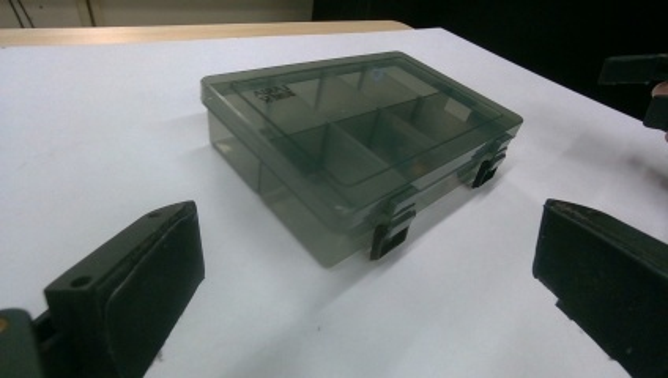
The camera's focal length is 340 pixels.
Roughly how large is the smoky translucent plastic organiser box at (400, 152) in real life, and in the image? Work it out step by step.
Actual size ~ 19.4 cm
Endpoints: (239, 174), (512, 137)
Apparent size = sqrt((512 - 239)**2 + (174 - 137)**2) = 275 px
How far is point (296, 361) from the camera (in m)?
0.14
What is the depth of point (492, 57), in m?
0.54
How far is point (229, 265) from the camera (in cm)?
16.9
